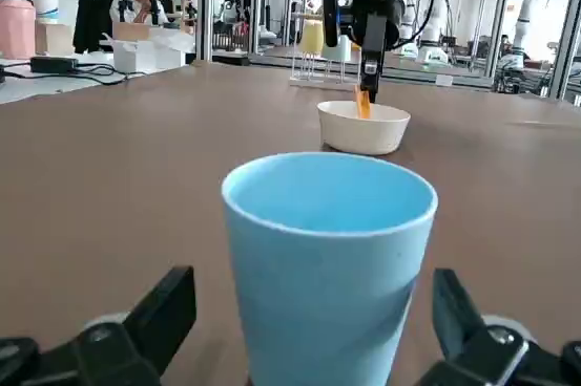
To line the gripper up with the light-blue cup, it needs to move 0.3 centimetres to the left.
